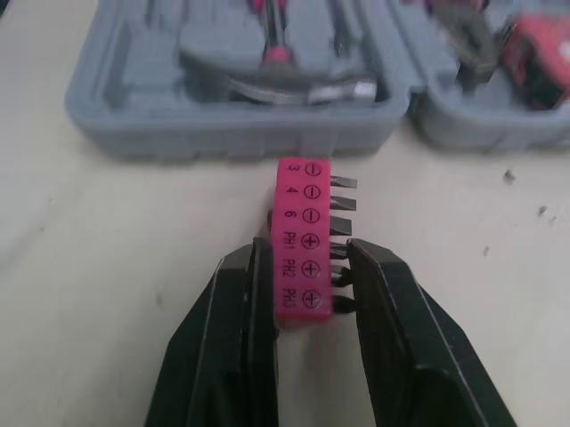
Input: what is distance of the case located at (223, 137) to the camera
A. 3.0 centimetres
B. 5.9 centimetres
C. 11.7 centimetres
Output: C.
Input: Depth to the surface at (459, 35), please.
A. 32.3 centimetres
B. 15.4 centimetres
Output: B.
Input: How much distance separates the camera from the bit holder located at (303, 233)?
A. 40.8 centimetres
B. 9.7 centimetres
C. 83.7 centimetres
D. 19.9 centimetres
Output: B.
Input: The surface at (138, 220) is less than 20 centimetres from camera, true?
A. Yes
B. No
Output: A.
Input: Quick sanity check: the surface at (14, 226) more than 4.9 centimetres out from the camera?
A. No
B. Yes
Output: B.
